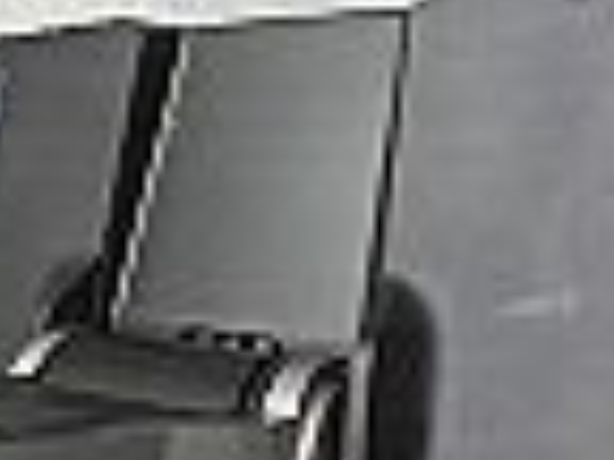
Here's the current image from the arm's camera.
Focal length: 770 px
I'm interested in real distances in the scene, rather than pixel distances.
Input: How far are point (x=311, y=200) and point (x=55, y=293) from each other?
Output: 18.6 centimetres
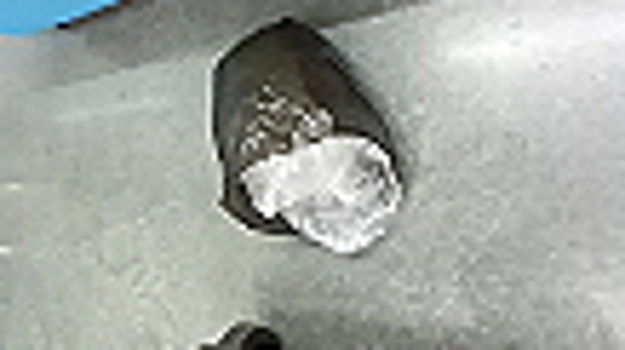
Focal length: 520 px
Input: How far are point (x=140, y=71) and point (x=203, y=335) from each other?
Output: 63.3 centimetres
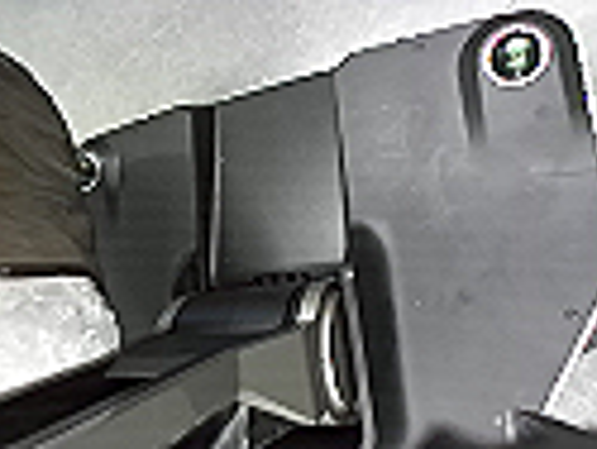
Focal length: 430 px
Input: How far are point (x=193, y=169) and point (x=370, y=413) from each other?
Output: 34.1 centimetres
